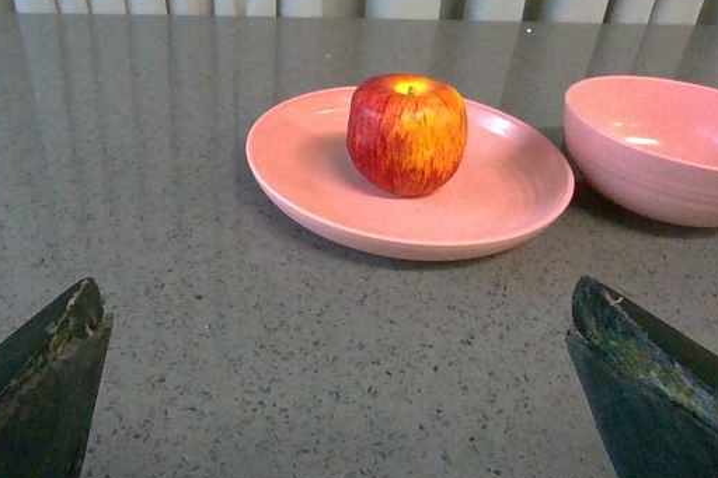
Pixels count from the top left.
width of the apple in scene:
66 mm
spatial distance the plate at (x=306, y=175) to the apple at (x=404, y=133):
79 mm
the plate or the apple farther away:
the plate
